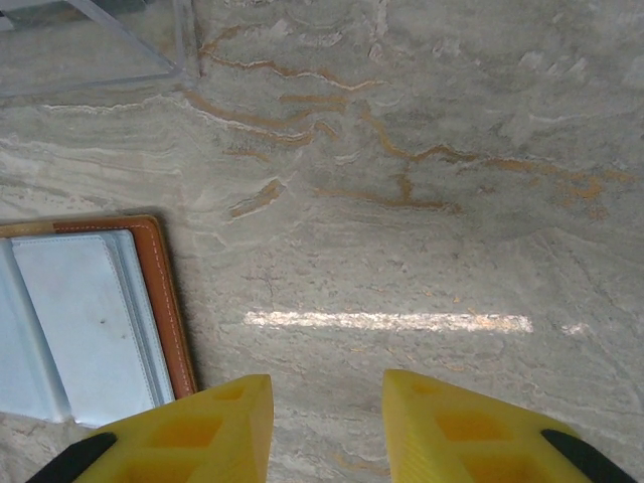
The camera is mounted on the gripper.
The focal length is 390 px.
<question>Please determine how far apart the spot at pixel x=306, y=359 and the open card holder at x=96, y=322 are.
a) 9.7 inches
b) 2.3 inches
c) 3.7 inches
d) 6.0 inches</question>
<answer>c</answer>
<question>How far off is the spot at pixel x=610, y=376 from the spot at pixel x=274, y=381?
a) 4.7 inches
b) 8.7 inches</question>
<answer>a</answer>
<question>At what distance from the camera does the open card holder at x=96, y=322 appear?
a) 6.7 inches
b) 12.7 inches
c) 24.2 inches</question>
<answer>a</answer>
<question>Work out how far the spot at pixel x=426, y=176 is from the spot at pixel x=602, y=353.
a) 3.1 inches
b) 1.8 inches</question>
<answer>a</answer>
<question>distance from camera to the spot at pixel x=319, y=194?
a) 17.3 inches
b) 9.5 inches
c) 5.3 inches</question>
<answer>c</answer>
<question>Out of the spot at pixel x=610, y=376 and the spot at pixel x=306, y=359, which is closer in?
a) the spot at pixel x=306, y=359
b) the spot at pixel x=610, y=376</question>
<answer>b</answer>
